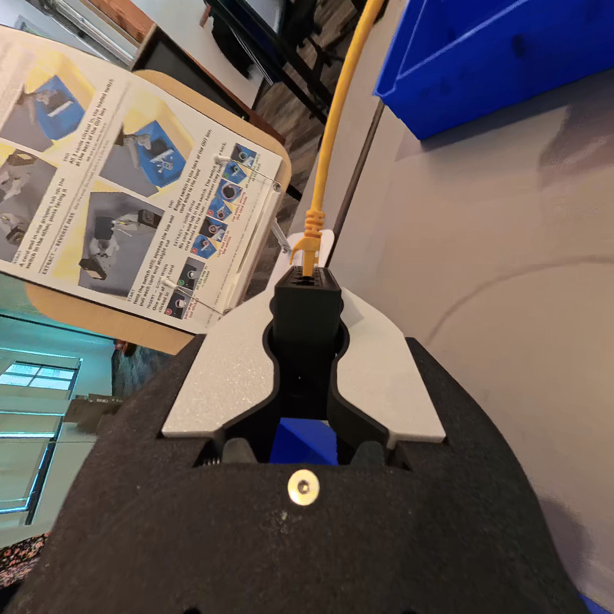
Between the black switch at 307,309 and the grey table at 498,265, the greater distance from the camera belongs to the grey table.
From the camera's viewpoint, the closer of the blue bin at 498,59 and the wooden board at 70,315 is the blue bin.
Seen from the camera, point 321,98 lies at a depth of 226.8 cm.
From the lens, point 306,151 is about 238.9 cm away.
